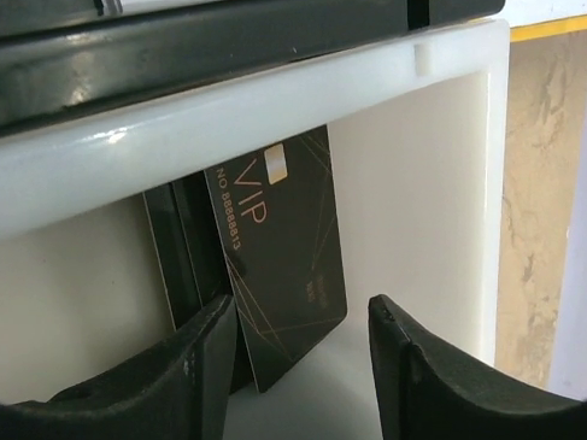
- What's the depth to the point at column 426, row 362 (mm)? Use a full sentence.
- From the lens, the point at column 426, row 362 is about 87 mm away.
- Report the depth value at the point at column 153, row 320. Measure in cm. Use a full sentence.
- The z-distance from the camera to the point at column 153, row 320 is 15.6 cm.
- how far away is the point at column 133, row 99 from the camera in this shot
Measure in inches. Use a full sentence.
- The estimated depth of the point at column 133, row 99 from the camera is 2.5 in.
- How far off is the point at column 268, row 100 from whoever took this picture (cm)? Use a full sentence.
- Along the camera's viewing axis, the point at column 268, row 100 is 7.6 cm out.
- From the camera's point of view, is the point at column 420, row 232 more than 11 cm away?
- yes
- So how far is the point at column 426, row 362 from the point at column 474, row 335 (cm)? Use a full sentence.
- distance from the point at column 426, row 362 to the point at column 474, row 335 is roughly 6.7 cm
